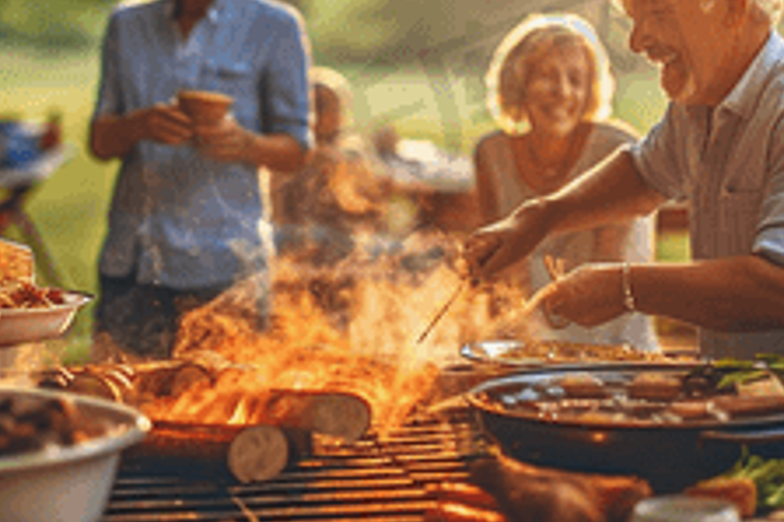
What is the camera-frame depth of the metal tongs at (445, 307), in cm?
415.0
